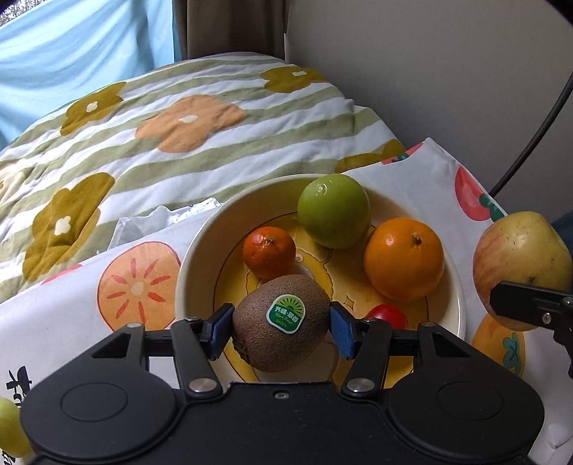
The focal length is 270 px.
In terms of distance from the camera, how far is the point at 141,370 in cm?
6.1

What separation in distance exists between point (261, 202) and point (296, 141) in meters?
0.42

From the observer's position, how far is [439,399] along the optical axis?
48mm

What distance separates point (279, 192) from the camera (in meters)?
0.20

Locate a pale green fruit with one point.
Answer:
(10, 429)

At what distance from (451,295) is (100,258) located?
292 mm

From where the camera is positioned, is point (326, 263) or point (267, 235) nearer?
point (267, 235)

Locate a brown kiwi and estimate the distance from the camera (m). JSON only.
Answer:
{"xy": [281, 324], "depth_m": 0.124}

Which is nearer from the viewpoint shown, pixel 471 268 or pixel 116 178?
pixel 471 268

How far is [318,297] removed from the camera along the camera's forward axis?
0.14 metres

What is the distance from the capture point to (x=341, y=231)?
183mm

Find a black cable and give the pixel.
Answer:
(533,145)

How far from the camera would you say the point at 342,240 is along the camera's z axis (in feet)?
0.61

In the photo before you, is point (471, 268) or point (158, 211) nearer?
point (471, 268)

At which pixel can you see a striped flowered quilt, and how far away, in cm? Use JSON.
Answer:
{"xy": [179, 135], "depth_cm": 56.4}

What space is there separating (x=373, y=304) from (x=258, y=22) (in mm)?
1336

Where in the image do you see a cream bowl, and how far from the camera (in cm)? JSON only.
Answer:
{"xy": [195, 257], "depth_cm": 16.7}

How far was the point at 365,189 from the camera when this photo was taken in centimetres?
20.6

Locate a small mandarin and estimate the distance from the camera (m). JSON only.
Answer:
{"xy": [269, 252], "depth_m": 0.172}

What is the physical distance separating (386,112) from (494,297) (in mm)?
873

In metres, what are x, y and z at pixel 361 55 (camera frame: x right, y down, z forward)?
(0.277, -0.674, 0.723)

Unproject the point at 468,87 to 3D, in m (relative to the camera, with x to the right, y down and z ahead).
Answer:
(0.489, -0.421, 0.473)

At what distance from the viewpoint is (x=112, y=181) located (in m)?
0.48
